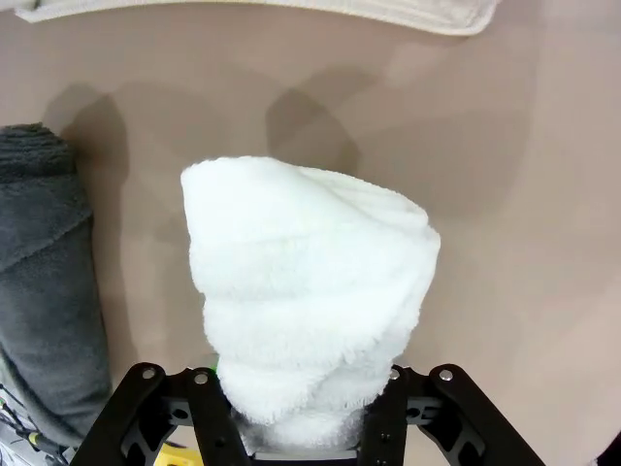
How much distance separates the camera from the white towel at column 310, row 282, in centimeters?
8.5
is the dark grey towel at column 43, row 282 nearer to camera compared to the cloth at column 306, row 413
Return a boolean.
false
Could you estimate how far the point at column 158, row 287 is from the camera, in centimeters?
19.3
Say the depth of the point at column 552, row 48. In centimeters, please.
12.5
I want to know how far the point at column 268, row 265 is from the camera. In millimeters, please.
84
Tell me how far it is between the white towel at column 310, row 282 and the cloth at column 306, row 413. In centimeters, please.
3.9
